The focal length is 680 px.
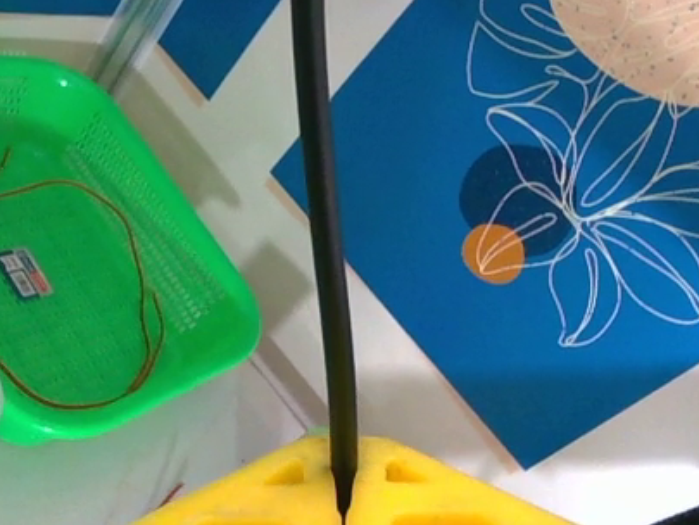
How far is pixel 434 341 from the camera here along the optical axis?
71.8cm

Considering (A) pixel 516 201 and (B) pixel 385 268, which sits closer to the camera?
(A) pixel 516 201

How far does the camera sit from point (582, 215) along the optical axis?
0.616 m

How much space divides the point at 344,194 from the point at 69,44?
352mm

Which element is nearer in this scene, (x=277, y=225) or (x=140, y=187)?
(x=140, y=187)

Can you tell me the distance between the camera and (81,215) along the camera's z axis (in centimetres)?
69.7

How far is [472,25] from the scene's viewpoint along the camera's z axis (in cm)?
61.2

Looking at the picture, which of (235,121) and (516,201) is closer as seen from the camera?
(516,201)

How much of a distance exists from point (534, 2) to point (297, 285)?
1.277ft

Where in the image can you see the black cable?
(325, 189)

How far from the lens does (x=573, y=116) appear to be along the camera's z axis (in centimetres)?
59.5

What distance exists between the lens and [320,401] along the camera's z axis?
803 millimetres

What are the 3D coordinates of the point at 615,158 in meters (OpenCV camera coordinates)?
(0.231, -0.091, 0.590)

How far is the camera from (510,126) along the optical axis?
0.622 metres

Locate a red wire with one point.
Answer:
(142, 306)

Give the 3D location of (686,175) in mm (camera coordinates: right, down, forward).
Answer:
(282, -73, 568)

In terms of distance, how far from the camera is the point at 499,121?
2.051 feet

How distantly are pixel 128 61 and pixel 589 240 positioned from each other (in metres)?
0.551

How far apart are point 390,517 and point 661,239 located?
58.4 cm
